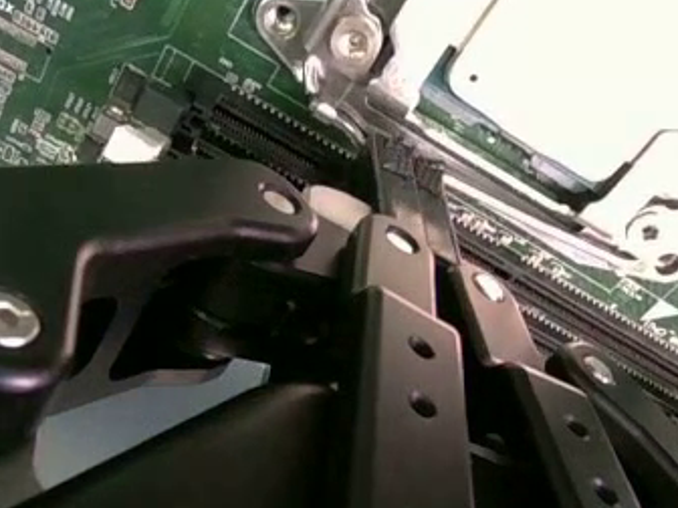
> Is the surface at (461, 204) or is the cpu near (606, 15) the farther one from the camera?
I'd go with the surface at (461, 204).
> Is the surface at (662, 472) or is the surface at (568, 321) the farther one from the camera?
I'd go with the surface at (568, 321).
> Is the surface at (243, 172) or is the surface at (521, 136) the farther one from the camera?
I'd go with the surface at (521, 136).
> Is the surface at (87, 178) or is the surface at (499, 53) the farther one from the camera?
I'd go with the surface at (499, 53).
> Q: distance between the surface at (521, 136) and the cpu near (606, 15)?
About 2.5 cm apart.
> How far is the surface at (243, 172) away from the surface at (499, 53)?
Approximately 5.3 cm.
